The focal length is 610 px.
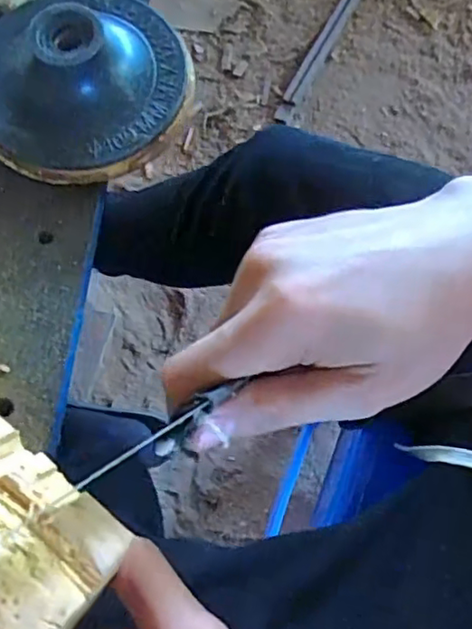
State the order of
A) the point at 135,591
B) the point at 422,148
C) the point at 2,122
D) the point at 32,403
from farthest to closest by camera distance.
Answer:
the point at 422,148, the point at 2,122, the point at 32,403, the point at 135,591

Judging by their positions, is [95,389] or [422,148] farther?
[422,148]

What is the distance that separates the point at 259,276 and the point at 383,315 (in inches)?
1.75

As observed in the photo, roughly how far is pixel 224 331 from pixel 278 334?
19 mm

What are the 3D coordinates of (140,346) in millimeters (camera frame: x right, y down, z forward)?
(-160, 57, 1012)

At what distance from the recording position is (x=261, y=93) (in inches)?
46.78

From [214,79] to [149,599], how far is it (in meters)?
1.16

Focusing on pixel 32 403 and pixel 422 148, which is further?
pixel 422 148

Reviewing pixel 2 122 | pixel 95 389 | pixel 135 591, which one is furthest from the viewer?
pixel 95 389

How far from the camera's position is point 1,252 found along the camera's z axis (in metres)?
0.24

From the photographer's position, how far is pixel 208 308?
102.7 centimetres

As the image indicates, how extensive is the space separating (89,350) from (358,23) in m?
0.84

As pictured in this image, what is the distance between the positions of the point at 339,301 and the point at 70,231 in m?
0.11

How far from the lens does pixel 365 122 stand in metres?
1.16

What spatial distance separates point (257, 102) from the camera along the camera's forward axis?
3.867 feet

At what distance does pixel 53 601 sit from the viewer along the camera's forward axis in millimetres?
154

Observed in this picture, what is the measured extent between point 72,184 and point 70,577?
0.15m

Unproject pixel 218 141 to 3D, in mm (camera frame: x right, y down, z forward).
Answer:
(-35, -316, 1159)

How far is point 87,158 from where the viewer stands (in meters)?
0.24

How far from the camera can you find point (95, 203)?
0.25m

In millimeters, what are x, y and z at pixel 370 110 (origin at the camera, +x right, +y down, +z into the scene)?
(246, -372, 1162)

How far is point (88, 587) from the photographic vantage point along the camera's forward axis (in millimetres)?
160
